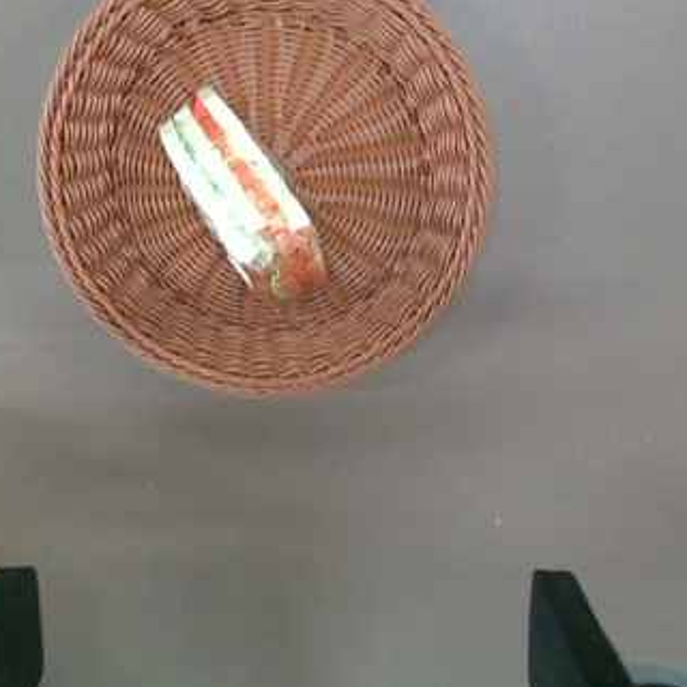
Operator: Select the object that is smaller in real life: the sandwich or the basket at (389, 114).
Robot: the sandwich
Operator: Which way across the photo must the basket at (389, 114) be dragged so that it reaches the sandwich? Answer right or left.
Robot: left
